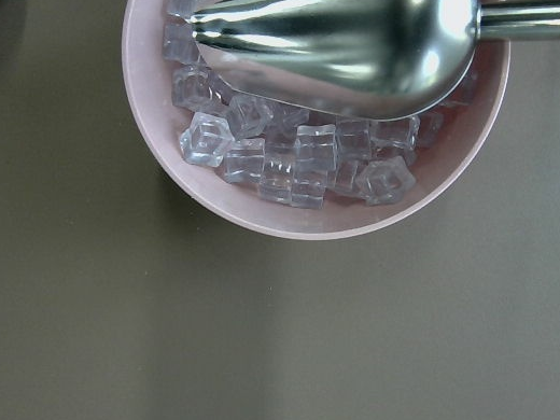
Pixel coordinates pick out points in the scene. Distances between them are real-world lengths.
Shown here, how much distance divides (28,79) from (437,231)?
31.2cm

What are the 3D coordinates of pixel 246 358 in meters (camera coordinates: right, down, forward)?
(-0.024, 0.105, 0.357)

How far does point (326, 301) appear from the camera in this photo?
0.352 metres

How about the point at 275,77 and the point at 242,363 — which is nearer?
the point at 275,77

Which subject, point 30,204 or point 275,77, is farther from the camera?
point 30,204

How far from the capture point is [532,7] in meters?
0.226

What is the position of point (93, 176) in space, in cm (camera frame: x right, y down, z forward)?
(-13.4, -2.4, 36.3)

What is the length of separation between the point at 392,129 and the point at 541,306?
6.82 inches

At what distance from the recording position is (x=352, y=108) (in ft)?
0.857

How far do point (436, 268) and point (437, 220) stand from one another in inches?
1.34

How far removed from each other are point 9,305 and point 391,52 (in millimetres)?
318

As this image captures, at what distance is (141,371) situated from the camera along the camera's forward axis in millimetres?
363

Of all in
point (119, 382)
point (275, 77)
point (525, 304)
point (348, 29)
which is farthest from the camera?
point (119, 382)

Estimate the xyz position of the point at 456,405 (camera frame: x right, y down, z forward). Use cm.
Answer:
(12.3, 13.7, 34.6)

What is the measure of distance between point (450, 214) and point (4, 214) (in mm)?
319

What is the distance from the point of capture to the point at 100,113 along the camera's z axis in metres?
0.362

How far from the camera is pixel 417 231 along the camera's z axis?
0.346 meters

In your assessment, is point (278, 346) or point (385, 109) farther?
point (278, 346)

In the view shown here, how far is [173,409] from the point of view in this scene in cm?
36.2

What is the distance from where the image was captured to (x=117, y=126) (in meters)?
0.361

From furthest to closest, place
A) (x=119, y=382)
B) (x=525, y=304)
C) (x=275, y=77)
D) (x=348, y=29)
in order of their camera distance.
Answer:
(x=119, y=382)
(x=525, y=304)
(x=275, y=77)
(x=348, y=29)

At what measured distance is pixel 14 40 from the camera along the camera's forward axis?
1.200 ft

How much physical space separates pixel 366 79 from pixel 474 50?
0.180 ft
